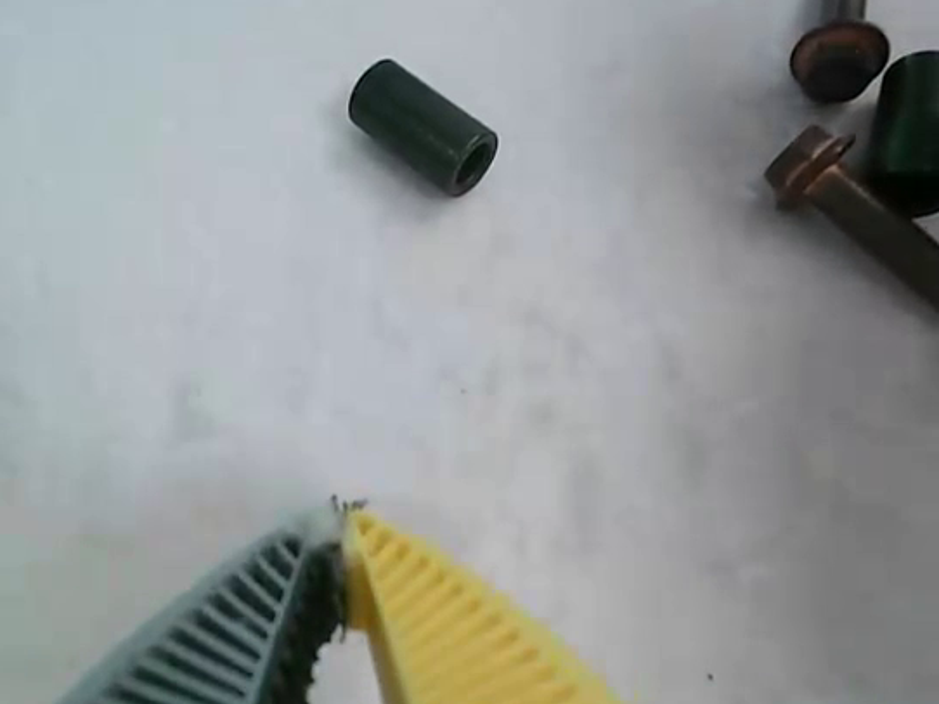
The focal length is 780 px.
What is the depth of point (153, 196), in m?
0.207
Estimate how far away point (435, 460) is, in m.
0.174
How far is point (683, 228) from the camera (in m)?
0.190
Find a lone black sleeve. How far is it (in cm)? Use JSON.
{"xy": [423, 127], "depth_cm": 19.0}
